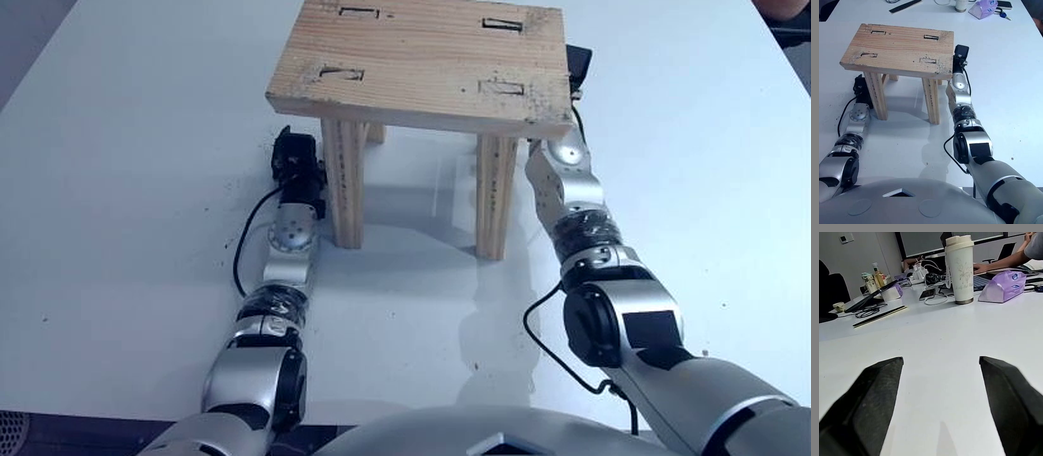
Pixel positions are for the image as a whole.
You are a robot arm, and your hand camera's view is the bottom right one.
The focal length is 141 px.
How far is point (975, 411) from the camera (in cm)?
15.8
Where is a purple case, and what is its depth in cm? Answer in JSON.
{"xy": [1002, 285], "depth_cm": 40.5}
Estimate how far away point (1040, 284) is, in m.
0.501
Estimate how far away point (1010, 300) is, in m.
0.438
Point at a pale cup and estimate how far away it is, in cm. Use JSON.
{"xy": [959, 269], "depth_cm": 41.0}
